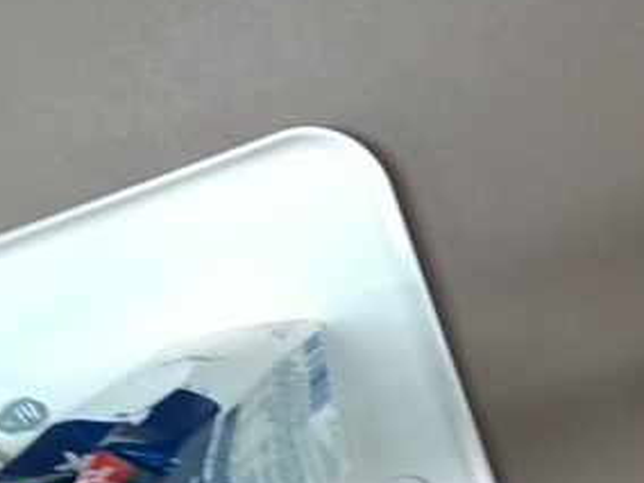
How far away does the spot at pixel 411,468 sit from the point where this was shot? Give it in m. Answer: 0.37 m
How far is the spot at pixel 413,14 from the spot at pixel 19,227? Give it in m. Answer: 0.19 m
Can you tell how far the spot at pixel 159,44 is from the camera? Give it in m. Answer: 0.37 m
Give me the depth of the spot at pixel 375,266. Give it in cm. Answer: 36 cm
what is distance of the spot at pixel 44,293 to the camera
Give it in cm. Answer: 40 cm
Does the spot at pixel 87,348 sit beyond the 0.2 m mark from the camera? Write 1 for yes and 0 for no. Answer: 1
